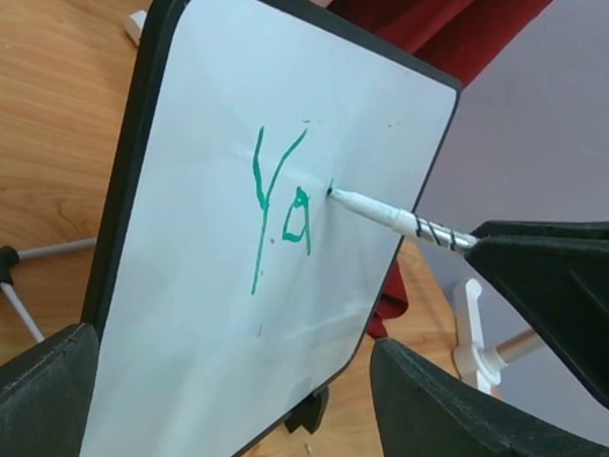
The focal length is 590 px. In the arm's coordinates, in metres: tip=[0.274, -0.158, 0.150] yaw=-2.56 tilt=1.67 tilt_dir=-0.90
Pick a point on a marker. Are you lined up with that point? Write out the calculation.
Marker: pixel (398, 219)
Spot straight below the gripper: (100, 438)
Offset right in the image: about 0.071 m
Offset up in the image: about 0.098 m
Image right, in the arm's axes = (cos(yaw), sin(yaw)) = (cos(-2.56), sin(-2.56)) = (-0.836, -0.549)
Image up, in the arm's axes = (-sin(yaw), cos(yaw)) = (0.549, -0.836)
Move = offset right * image right + offset up * image up = 0.071 * (-0.836, -0.549) + 0.098 * (0.549, -0.836) = (-0.006, -0.121) m
Goal = tip + move = (0.274, -0.158) + (-0.006, -0.121) = (0.268, -0.279) m
Length of the move = sqrt((-0.006)^2 + (-0.121)^2) = 0.121 m
Lined up (within 0.02 m)? 0.121 >= 0.02, so no
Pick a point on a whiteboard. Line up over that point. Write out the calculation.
Whiteboard: pixel (242, 285)
Spot straight below the gripper: (100, 438)
Offset right in the image: about 0.027 m
Offset up in the image: about 0.061 m
Image right, in the arm's axes = (cos(yaw), sin(yaw)) = (cos(-2.56), sin(-2.56)) = (-0.836, -0.549)
Image up, in the arm's axes = (-sin(yaw), cos(yaw)) = (0.549, -0.836)
Move = offset right * image right + offset up * image up = 0.027 * (-0.836, -0.549) + 0.061 * (0.549, -0.836) = (0.011, -0.066) m
Goal = tip + move = (0.274, -0.158) + (0.011, -0.066) = (0.285, -0.224) m
Length of the move = sqrt(0.011^2 + (-0.066)^2) = 0.067 m
Lined up before moving (within 0.02 m)? 0.067 >= 0.02, so no
